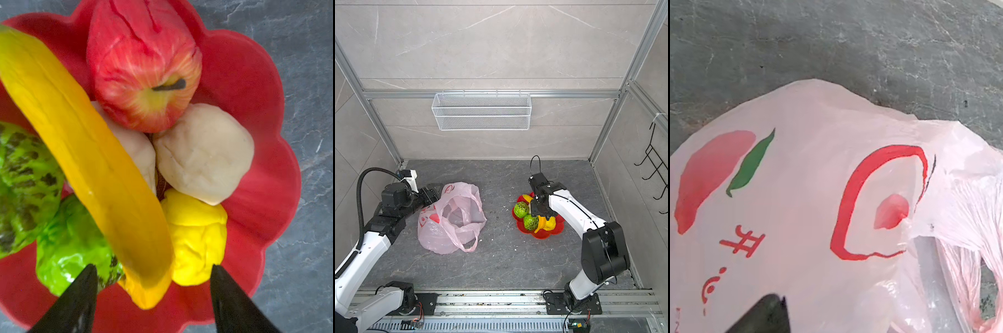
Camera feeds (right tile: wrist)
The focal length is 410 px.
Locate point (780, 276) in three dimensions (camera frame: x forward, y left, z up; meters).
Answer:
(0.191, 0.019, -0.040)

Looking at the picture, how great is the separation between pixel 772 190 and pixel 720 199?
2.6 cm

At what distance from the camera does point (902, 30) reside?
1.458ft

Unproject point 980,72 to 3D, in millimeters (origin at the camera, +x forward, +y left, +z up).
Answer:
(473, -175, 106)

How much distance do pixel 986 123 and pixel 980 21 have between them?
145 millimetres

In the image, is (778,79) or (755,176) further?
(778,79)

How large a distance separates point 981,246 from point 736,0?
0.939 ft

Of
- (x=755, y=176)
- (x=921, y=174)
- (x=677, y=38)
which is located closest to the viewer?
(x=921, y=174)

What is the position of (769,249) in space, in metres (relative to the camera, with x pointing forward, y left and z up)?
(0.201, 0.025, -0.031)

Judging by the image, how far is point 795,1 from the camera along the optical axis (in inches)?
15.95

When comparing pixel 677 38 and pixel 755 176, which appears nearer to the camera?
pixel 755 176

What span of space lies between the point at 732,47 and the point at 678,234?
0.18m

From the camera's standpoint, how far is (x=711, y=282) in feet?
0.66

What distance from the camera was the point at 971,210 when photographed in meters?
0.25

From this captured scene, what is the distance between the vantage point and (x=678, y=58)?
35.3 centimetres

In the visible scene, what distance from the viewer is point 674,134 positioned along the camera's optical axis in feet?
1.10

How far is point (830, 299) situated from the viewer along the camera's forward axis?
0.567ft

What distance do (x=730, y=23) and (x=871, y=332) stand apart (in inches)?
11.62

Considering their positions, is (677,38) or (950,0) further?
(950,0)

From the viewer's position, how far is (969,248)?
25.5cm

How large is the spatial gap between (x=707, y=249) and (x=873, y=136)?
8.5cm

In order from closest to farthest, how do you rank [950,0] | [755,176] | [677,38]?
[755,176]
[677,38]
[950,0]

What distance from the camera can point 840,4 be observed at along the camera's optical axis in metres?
0.42
